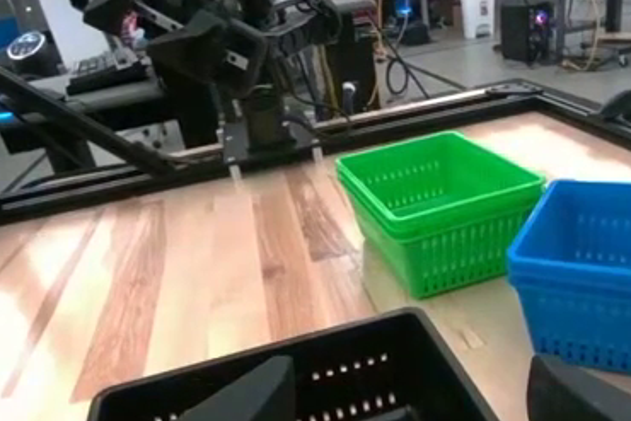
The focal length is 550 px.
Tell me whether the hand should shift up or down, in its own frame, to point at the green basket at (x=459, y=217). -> down
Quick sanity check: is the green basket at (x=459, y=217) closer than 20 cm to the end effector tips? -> no
